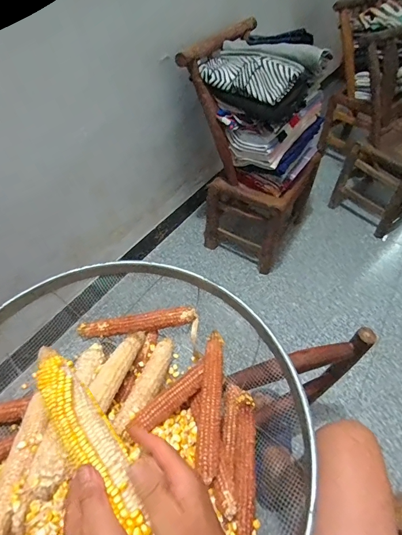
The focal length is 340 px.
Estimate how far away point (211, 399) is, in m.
0.471
